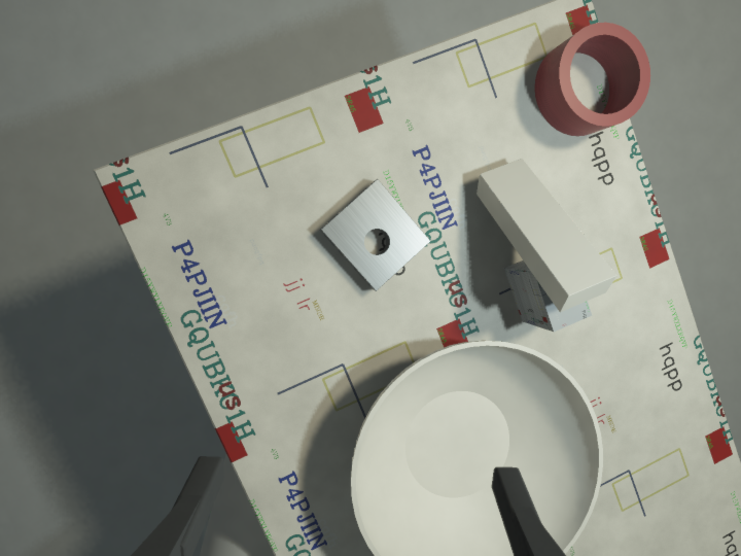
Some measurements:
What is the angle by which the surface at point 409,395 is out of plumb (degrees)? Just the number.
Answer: 54
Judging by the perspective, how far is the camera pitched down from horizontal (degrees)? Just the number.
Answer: 79
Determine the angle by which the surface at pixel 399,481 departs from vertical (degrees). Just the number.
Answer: 58
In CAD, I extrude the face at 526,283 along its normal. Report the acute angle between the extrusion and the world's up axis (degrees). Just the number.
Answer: 90
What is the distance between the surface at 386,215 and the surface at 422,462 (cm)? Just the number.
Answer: 26.3
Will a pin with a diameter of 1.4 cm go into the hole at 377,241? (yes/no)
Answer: Yes
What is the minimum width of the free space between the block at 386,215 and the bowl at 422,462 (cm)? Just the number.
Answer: 7.9
